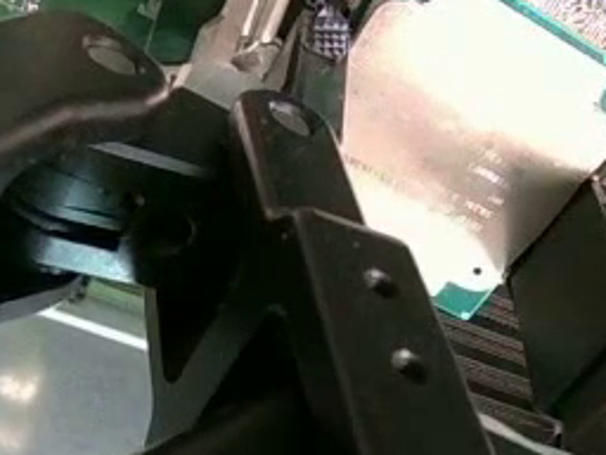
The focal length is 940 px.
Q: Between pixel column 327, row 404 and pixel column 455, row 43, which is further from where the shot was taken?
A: pixel column 455, row 43
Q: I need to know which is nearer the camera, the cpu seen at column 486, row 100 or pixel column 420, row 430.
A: pixel column 420, row 430
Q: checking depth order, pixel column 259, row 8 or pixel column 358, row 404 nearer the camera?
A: pixel column 358, row 404
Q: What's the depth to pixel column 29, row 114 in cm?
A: 9.8 cm
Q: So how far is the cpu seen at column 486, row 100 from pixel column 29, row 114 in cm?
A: 7.6 cm
